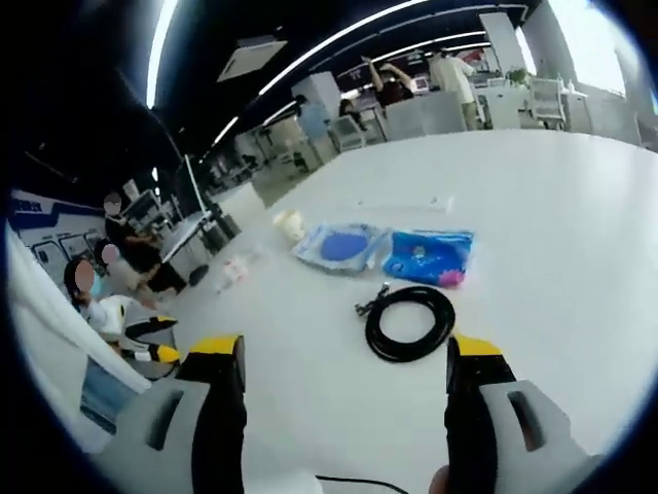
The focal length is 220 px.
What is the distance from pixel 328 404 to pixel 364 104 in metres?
3.824

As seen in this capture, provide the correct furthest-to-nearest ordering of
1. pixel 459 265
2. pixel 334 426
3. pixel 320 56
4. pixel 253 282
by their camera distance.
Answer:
1. pixel 320 56
2. pixel 253 282
3. pixel 459 265
4. pixel 334 426

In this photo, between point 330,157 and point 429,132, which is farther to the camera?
point 330,157

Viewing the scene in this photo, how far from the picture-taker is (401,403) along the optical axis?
16.9cm

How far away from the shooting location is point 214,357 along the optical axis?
70mm

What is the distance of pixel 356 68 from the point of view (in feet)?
8.980

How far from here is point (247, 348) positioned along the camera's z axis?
1.036ft

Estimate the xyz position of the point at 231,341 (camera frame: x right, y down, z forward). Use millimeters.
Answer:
(-52, 48, 86)

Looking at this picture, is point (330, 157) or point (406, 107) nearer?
point (406, 107)

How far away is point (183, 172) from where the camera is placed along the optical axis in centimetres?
68.8

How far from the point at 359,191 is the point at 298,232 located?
0.246 metres

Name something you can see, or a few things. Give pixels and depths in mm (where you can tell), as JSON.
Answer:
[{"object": "cable", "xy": [410, 320]}, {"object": "sleeve", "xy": [343, 247], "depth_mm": 420}, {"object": "bottle", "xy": [232, 273], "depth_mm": 489}, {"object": "blue packet", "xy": [432, 254], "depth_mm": 304}, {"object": "table", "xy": [555, 206]}, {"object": "cup", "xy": [290, 224], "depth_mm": 471}]

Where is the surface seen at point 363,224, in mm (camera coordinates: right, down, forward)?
(48, -34, 464)

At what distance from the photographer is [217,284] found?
552 millimetres

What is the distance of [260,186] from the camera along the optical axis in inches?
192.25

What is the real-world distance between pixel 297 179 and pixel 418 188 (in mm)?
4445

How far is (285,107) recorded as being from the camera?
4399 millimetres

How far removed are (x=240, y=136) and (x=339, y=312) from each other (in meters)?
5.574
